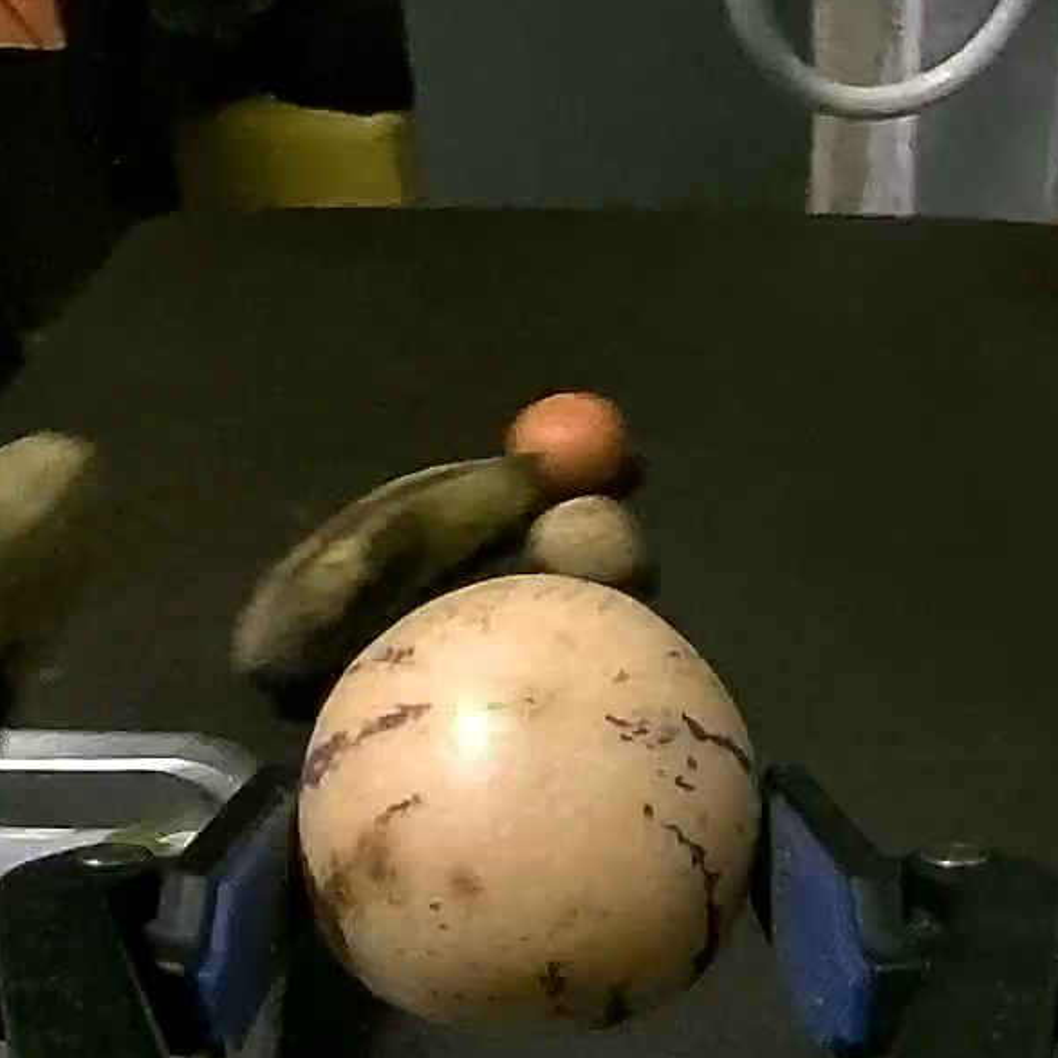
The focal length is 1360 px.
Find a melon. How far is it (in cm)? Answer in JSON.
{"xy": [524, 800], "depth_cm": 11.7}
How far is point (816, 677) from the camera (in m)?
0.35
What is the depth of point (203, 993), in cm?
9.5
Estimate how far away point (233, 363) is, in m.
0.50
